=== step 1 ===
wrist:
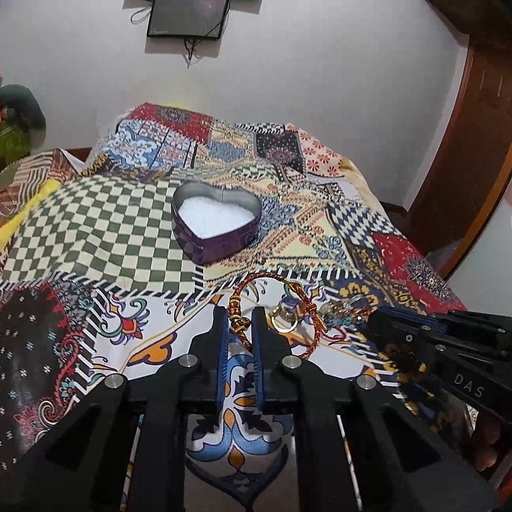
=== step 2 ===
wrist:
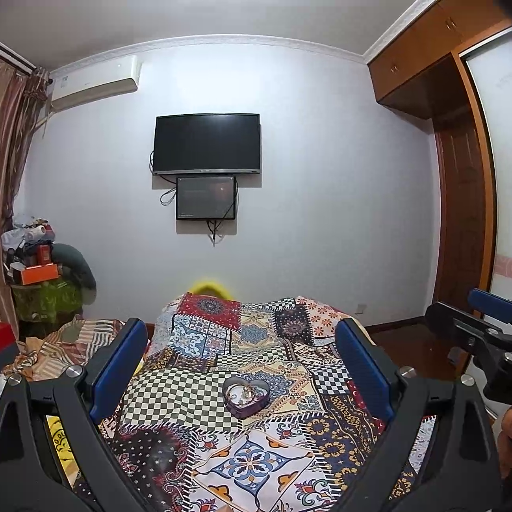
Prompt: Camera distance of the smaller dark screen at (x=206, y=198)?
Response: 60.0 inches

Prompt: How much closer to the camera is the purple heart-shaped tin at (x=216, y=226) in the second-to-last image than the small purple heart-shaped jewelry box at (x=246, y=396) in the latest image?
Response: 7.4 inches

